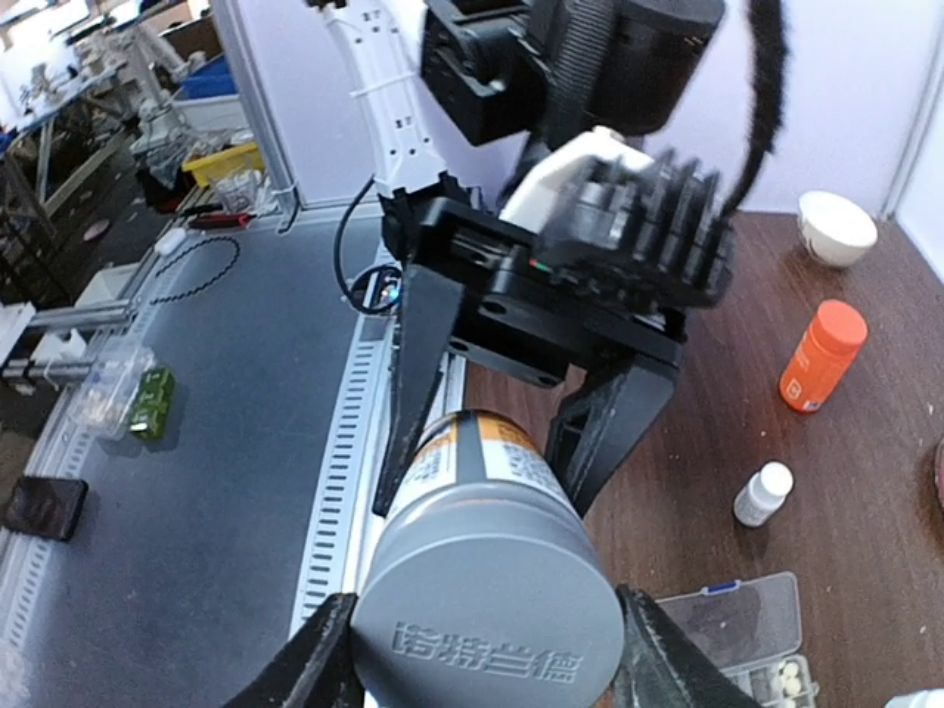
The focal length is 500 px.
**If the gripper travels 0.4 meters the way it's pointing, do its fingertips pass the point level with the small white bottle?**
Yes

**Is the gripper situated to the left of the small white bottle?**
Yes

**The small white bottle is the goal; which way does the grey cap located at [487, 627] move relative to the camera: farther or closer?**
Farther

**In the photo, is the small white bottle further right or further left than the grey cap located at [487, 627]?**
Right

